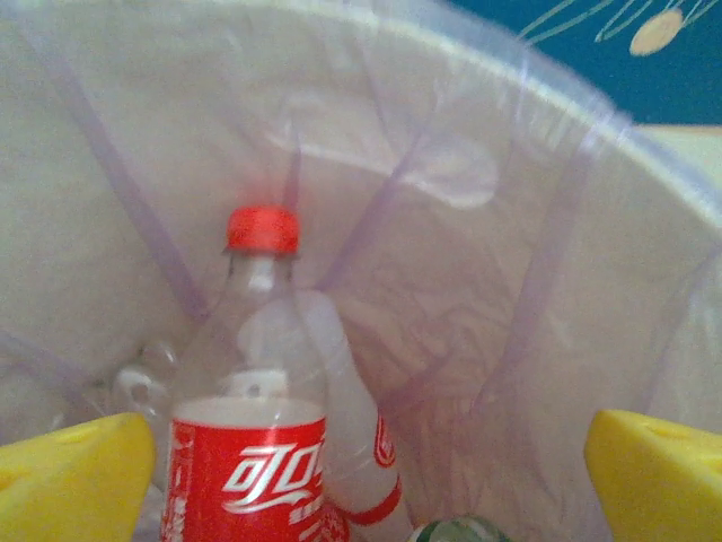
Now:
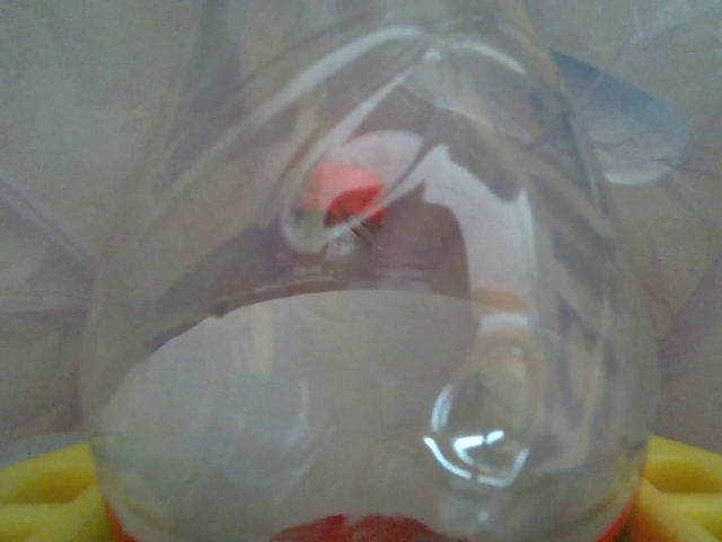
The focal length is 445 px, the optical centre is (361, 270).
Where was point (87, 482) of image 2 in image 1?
on the gripper
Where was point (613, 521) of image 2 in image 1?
on the gripper
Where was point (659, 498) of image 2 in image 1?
on the gripper
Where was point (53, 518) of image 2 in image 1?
on the gripper
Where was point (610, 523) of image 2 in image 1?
on the gripper
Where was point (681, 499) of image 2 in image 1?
on the gripper
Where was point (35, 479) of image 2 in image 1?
on the gripper
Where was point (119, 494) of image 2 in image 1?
on the gripper
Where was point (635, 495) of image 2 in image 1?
on the gripper
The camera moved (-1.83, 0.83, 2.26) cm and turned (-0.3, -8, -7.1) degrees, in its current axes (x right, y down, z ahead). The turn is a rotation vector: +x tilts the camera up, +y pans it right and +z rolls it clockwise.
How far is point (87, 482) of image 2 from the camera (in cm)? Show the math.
In image 1: it moves with the camera, so can't triangulate
Estimated depth ~ 7.1 cm
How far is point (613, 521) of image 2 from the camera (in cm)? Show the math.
In image 1: it moves with the camera, so can't triangulate
Estimated depth ~ 6.2 cm
